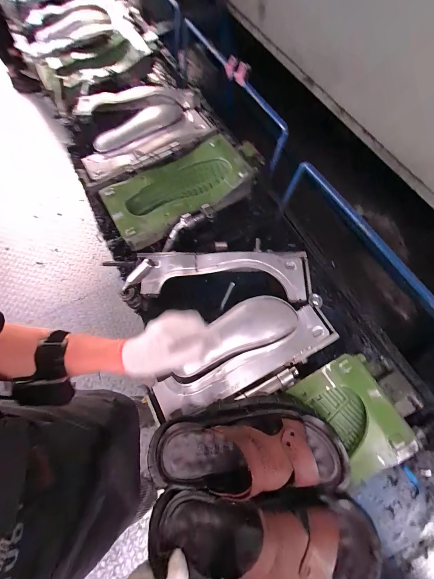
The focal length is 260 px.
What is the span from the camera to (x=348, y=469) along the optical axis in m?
0.377

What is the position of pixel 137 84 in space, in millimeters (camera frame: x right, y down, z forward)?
(-223, -571, 714)

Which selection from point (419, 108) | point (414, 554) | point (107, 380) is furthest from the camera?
point (107, 380)

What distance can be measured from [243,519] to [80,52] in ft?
4.075

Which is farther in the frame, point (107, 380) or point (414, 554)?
point (107, 380)

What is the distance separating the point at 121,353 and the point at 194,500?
0.237 meters

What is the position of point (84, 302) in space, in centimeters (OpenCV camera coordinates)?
(-69.5, 6.8, 134.1)

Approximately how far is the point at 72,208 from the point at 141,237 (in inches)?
47.61

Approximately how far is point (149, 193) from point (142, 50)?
56.2 cm

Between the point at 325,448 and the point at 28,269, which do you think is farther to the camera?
the point at 28,269

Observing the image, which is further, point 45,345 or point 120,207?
point 120,207

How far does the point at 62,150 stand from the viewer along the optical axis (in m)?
1.909

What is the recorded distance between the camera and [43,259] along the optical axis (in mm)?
1425

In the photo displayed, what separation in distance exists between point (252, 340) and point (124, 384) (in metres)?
0.959

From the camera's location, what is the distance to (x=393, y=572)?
0.474 metres

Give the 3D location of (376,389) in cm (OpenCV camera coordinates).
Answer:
(26.8, 16.8, 43.0)

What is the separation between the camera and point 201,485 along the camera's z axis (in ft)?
1.235

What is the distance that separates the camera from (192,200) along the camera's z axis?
1.978ft

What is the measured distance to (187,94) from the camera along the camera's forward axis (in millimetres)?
722

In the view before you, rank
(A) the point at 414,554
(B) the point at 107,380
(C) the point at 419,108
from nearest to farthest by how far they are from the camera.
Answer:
(A) the point at 414,554
(C) the point at 419,108
(B) the point at 107,380

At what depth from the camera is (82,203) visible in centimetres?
149.7

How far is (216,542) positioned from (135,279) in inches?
16.99

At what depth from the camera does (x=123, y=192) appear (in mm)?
615
